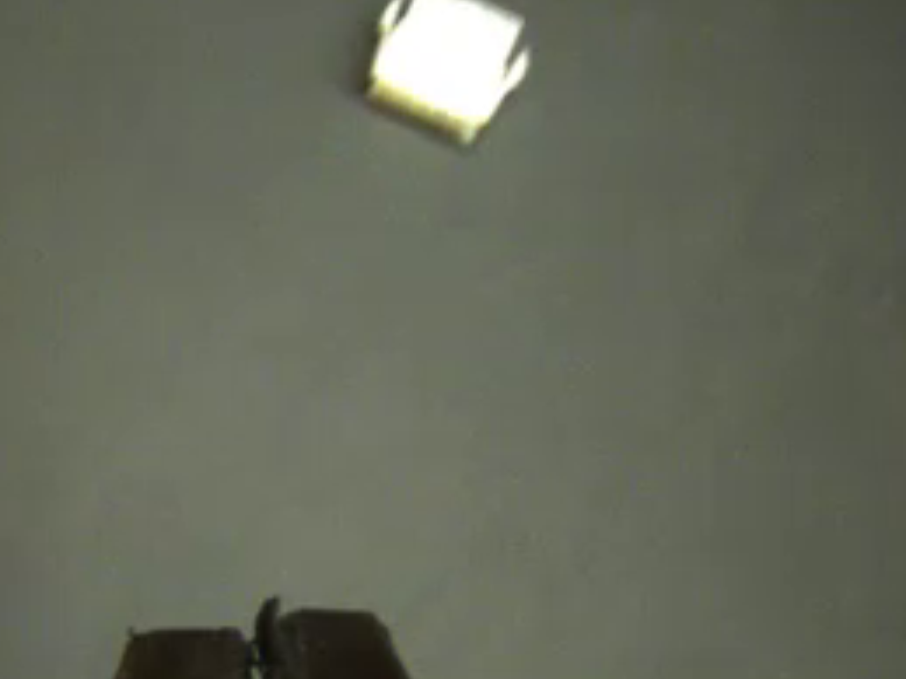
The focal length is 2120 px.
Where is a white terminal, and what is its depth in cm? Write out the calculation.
Location: (449, 61)
Endpoints: (378, 25), (514, 90)
Apparent size = sqrt((514 - 378)**2 + (90 - 25)**2) = 151 px
Actual size ~ 2.6 cm
Distance = focal length * actual size / apparent size = 2120 * 2.6 / 151 = 36.5 cm
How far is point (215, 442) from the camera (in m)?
0.355
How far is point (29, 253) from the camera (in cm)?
36.2
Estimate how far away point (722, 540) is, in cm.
35.4
